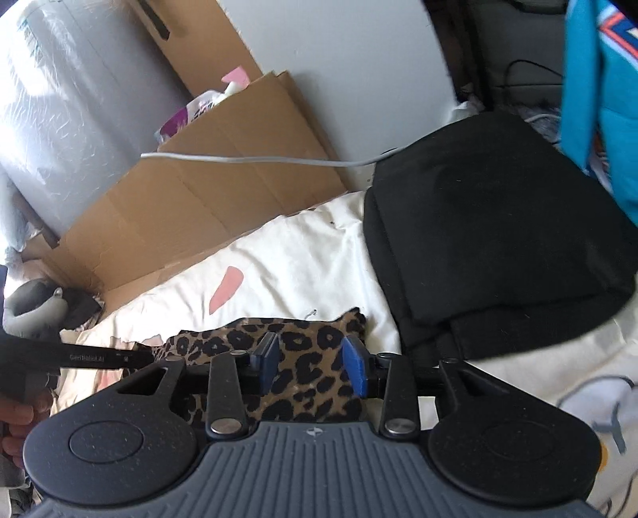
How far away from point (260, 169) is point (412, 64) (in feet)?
0.863

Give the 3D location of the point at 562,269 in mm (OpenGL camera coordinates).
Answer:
(194, 2, -180)

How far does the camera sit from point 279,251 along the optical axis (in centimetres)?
39.2

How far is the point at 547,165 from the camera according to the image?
0.777 feet

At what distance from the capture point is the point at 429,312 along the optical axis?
0.221m

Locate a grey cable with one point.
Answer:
(247, 159)

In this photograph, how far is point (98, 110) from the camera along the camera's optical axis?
414 mm

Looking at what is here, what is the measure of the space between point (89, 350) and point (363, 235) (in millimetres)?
290

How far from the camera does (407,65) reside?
31.3 cm

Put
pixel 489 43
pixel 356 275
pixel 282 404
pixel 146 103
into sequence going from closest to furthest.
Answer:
pixel 282 404
pixel 356 275
pixel 489 43
pixel 146 103

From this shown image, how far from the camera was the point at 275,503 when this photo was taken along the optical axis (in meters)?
0.037

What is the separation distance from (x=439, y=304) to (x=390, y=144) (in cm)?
27.0

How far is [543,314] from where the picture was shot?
0.176 meters

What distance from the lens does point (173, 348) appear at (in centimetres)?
31.1

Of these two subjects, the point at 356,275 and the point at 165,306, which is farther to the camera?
the point at 165,306

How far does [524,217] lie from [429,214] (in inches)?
3.66

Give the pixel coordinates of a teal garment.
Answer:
(598, 100)

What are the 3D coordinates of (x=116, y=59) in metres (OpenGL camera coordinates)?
(-0.457, 0.480, -0.429)

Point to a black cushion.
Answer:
(491,223)

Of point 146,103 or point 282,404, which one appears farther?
point 146,103
